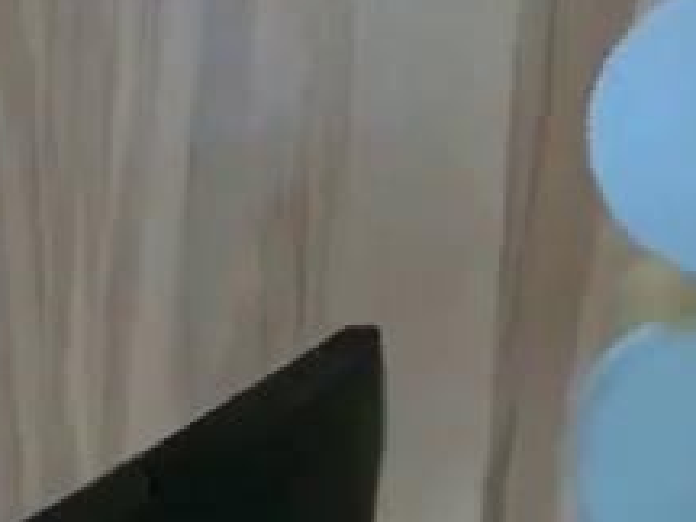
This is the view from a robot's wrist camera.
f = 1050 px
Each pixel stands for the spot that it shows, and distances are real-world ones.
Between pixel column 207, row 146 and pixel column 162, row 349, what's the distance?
33 mm.
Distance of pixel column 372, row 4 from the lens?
151 mm.
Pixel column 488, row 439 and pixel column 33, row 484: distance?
73 mm.
